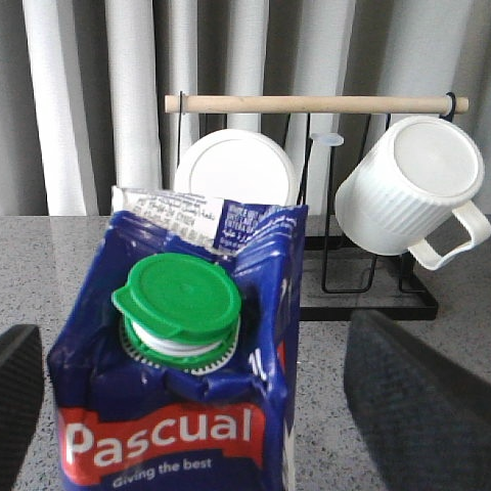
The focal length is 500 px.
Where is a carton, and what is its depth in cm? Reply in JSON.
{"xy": [186, 389], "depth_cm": 12.2}
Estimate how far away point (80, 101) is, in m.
0.551
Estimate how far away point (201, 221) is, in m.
0.161
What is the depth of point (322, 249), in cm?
52.5
